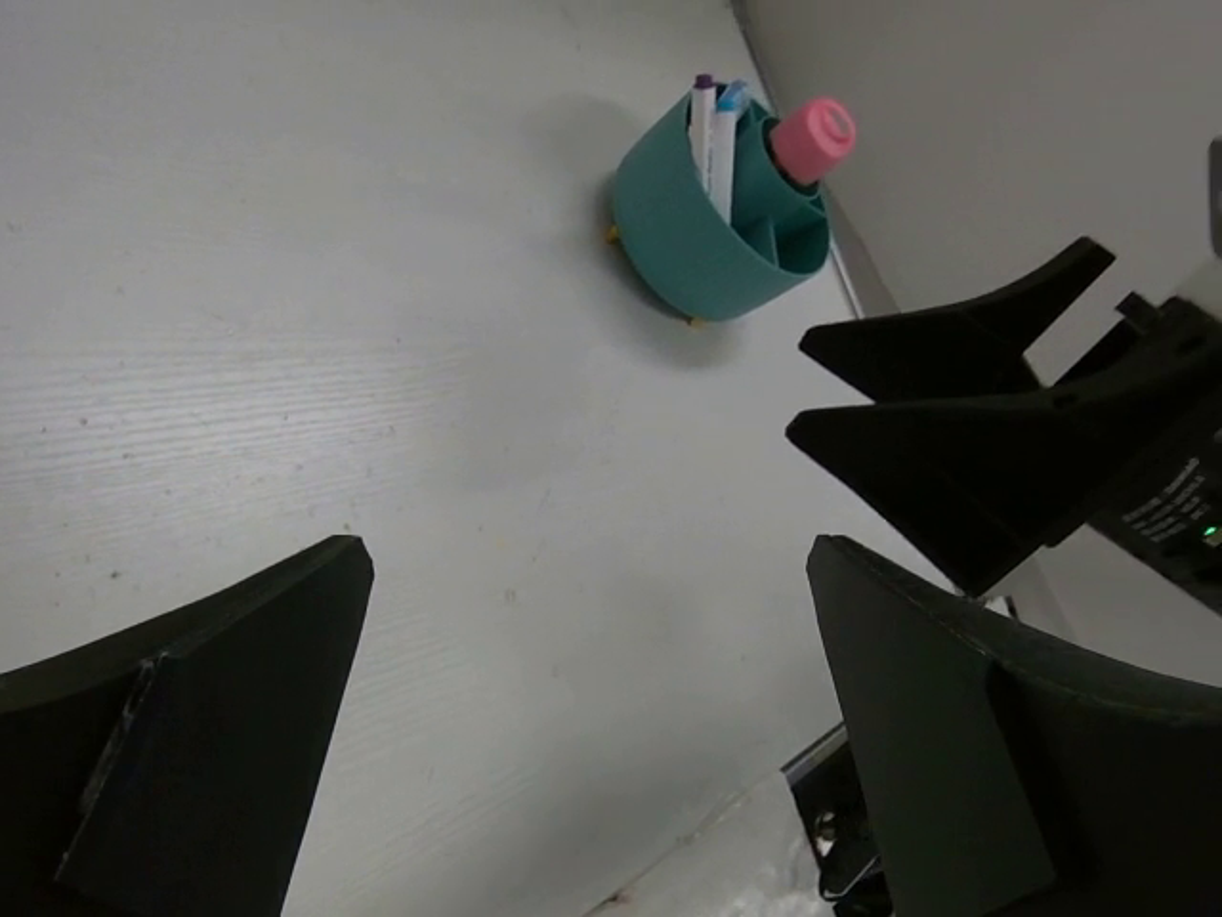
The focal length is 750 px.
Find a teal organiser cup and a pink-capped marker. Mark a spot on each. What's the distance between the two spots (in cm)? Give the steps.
Teal organiser cup: at (715, 268), depth ≈ 48.6 cm
Pink-capped marker: at (816, 134), depth ≈ 45.0 cm
Offset in the image plane ≈ 9.2 cm
Depth offset = 48.6 - 45.0 = 3.6 cm
Total distance = √(offset in the image plane² + depth offset²) = √(9.2² + 3.6²) = 9.9 cm
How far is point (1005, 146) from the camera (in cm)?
69.4
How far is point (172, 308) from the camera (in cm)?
32.7
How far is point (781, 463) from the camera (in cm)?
58.2
